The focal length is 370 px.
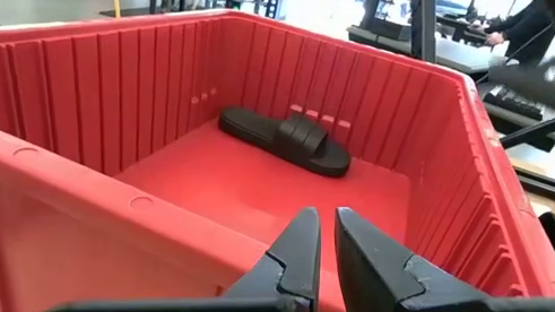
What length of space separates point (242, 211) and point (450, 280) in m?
0.418

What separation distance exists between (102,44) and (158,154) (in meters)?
0.186

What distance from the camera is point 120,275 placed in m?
0.179

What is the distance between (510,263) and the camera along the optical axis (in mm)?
191

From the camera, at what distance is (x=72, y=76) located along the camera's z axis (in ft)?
1.198

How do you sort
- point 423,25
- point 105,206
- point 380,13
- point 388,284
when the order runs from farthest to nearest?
1. point 380,13
2. point 423,25
3. point 105,206
4. point 388,284

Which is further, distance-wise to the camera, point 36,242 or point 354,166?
point 354,166

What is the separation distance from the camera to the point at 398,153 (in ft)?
2.092

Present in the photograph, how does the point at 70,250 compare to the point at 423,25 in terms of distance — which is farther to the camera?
the point at 423,25

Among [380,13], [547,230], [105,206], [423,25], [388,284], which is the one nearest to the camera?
[388,284]

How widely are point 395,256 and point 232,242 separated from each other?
8.5 cm

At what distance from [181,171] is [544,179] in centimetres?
75.6

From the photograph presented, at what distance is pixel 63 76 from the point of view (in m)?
0.356

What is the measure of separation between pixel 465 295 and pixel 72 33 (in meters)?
0.403

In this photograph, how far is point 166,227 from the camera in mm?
145

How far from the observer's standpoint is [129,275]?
0.576 feet

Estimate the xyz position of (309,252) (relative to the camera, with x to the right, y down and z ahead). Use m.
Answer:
(0.007, 0.020, 0.075)

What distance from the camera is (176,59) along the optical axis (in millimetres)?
513

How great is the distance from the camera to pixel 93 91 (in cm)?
39.4

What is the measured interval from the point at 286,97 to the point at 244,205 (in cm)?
25.4

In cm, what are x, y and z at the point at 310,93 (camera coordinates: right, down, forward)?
(5.8, -11.1, 64.7)

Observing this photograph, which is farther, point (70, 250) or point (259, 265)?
point (70, 250)

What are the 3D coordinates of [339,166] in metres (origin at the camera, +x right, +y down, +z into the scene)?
(0.101, 0.017, 0.591)
